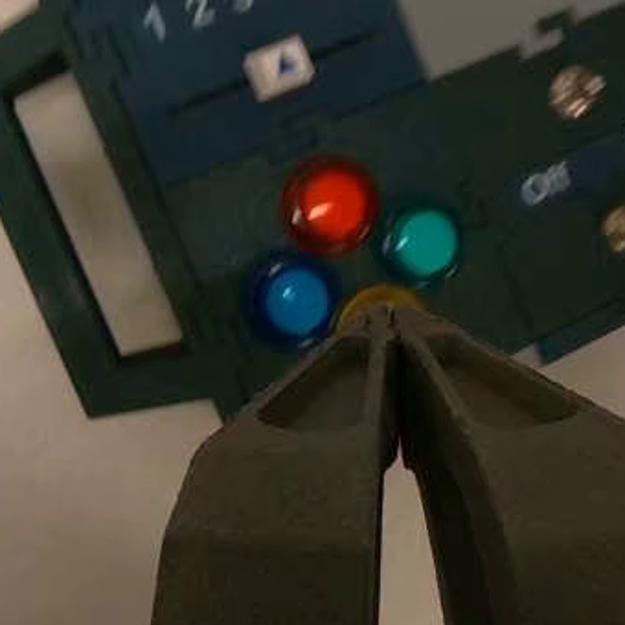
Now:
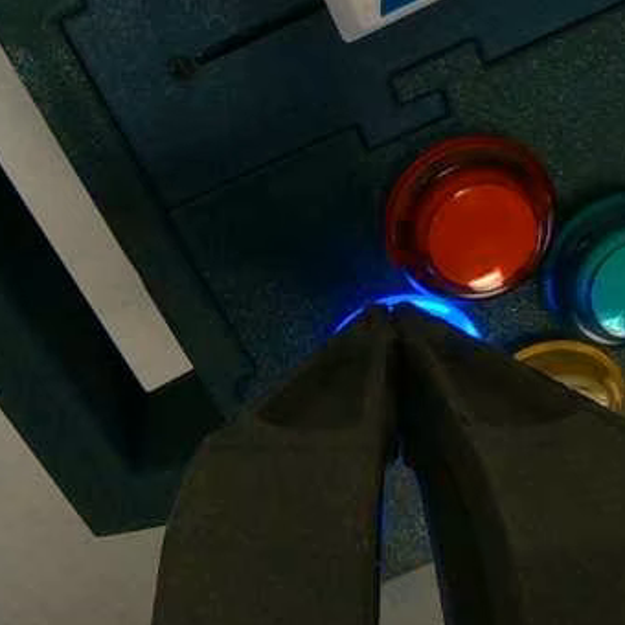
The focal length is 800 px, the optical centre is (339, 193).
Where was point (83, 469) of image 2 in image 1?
[87, 364]
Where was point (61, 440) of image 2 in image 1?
[76, 341]
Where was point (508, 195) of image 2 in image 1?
[351, 193]
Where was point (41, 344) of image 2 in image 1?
[73, 272]
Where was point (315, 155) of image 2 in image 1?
[243, 162]
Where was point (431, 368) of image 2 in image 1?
on the gripper
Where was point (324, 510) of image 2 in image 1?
on the gripper
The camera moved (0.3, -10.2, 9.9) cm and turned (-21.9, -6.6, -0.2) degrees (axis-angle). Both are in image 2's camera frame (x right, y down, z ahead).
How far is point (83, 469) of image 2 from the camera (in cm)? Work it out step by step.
In image 1: (87, 364)
Lens distortion: small
With the camera's turn undone = (87, 364) rotated by (21.9, 6.6, 0.2) degrees = (188, 53)
Parallax in y = 53 - 469 = -416 px
Pixels from centre = 53 - 193 = -140 px
Depth = (focal length * move down - pixels from centre * move ahead) / parallax = (800 * (-10.2) - (-140) * 9.9) / (-416) = (-8160 - (-1386)) / (-416) = -6774 / (-416) = 16.3 cm
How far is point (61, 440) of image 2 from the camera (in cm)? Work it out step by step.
In image 1: (76, 341)
Lens distortion: small
With the camera's turn undone = (76, 341) rotated by (21.9, 6.6, 0.2) degrees = (175, 31)
Parallax in y = 31 - 440 = -409 px
Pixels from centre = 31 - 193 = -162 px
Depth = (focal length * move down - pixels from centre * move ahead) / parallax = (800 * (-10.2) - (-162) * 9.9) / (-409) = (-8160 - (-1603.8)) / (-409) = -6556.2 / (-409) = 16.0 cm
